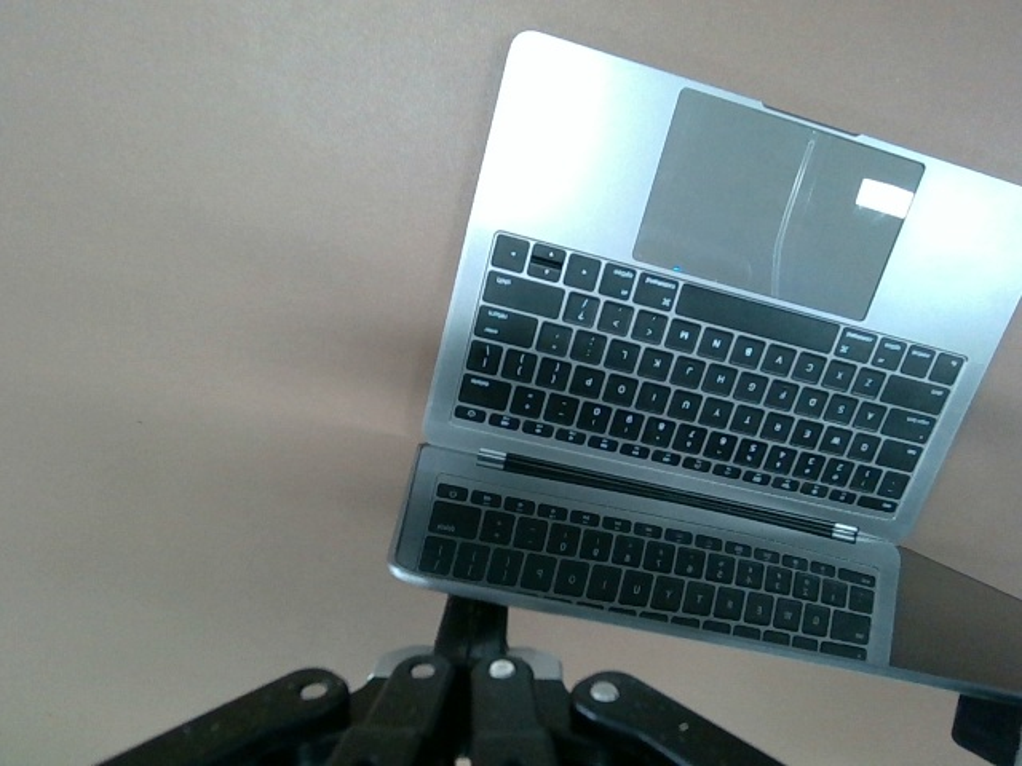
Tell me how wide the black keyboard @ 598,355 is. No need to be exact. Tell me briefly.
10 centimeters or so.

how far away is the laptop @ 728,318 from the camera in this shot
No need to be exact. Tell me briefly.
About 33 centimeters from the camera.

